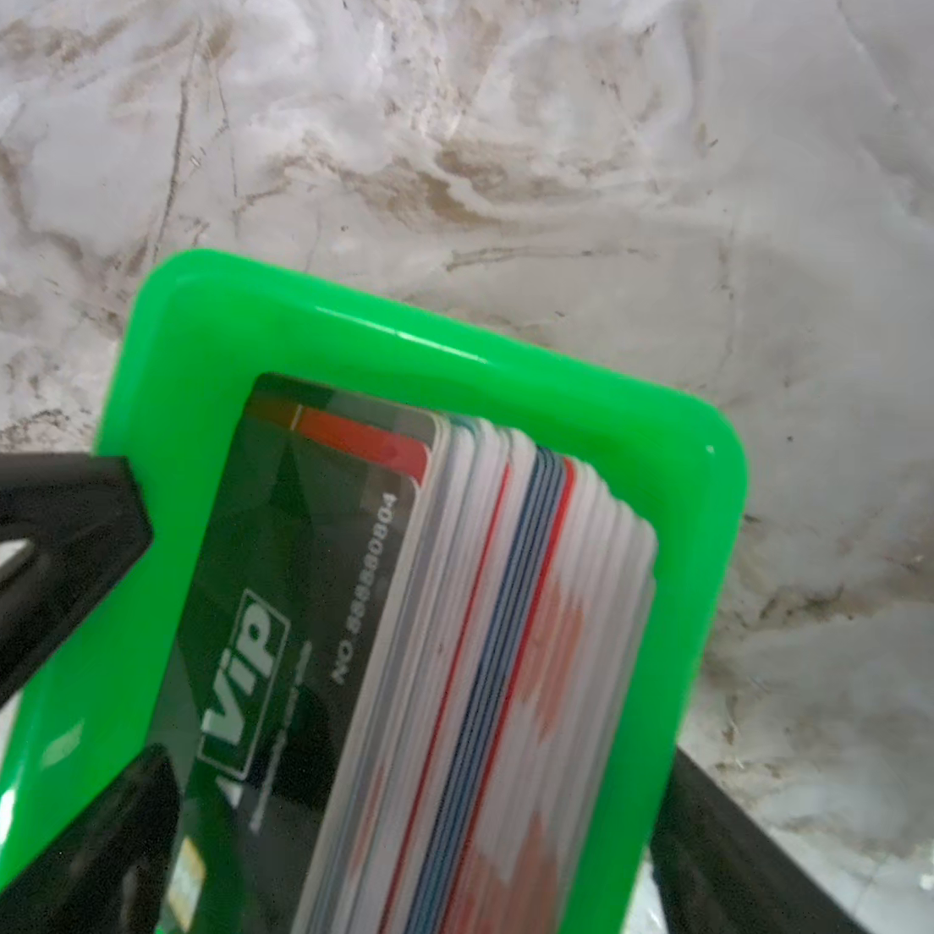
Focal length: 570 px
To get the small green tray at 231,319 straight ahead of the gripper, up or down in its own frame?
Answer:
up
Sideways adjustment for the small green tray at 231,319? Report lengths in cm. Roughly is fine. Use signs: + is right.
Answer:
-3
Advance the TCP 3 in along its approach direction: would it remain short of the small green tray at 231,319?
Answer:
no
